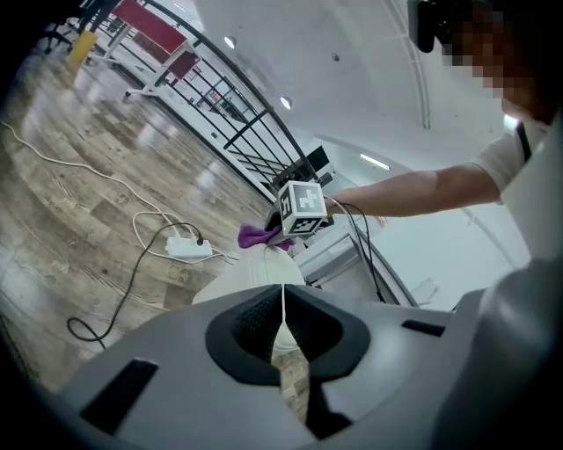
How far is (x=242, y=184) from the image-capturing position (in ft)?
5.911

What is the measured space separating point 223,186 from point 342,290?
171.0 centimetres

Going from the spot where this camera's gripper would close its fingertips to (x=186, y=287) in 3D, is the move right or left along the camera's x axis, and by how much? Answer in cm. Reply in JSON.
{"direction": "left", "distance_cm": 39.6}

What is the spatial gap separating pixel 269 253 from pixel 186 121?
201.0 centimetres

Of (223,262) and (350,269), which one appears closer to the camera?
(223,262)

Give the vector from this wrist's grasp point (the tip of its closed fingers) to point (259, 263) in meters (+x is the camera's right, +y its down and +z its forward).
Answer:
(-0.061, 0.043, 0.184)

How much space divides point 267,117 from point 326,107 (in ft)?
10.893

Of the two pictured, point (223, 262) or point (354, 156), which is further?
point (354, 156)

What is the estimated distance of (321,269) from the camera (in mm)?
1375

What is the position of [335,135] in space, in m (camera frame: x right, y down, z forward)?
(1.404, -2.255, 3.033)

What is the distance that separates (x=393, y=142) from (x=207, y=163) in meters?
3.047

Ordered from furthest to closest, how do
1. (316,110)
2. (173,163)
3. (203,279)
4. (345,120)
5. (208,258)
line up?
(316,110) > (345,120) > (173,163) > (208,258) > (203,279)

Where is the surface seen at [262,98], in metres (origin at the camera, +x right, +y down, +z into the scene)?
(-0.272, -1.690, 1.446)

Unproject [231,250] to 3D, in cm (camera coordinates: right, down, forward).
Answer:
(-32.7, 18.9, 82.4)

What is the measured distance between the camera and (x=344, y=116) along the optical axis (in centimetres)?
317.8

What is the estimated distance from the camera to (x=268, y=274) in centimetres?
28.0

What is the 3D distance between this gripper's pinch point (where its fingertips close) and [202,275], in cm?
60.3

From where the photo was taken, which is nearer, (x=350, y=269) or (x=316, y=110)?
(x=350, y=269)

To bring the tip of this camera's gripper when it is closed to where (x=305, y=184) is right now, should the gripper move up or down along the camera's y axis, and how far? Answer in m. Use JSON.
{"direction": "up", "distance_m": 0.120}

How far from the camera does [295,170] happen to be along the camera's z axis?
3.512m

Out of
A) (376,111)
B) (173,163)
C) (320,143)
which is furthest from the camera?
(320,143)

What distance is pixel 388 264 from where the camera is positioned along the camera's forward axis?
2.034 feet

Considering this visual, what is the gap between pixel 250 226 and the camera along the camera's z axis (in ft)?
1.178

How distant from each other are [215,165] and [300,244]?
144.5 cm

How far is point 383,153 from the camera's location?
1.895 metres

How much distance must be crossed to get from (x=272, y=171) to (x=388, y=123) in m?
3.149

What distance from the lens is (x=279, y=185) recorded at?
3767 millimetres
